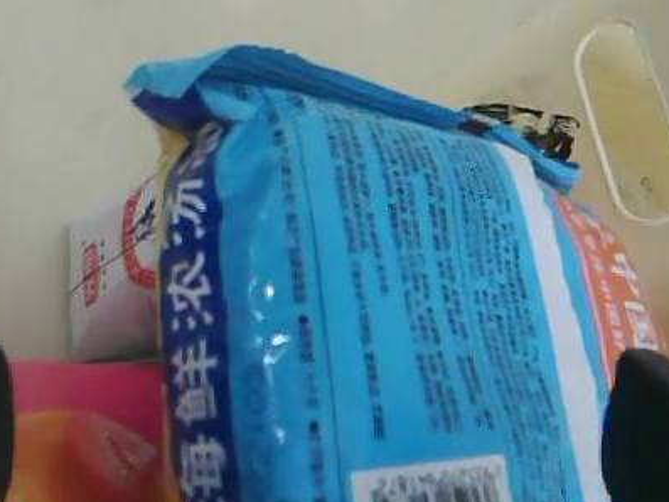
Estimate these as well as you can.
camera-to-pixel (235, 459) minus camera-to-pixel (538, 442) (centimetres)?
-2.7 cm
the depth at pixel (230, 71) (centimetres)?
14.0 cm
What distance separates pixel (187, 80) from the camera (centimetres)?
13.4 cm
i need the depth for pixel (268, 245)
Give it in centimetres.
12.9 cm
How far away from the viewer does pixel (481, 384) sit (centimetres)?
14.5 cm
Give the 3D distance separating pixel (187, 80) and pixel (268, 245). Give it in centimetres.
3.1 cm
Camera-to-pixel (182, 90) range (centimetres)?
13.3 cm
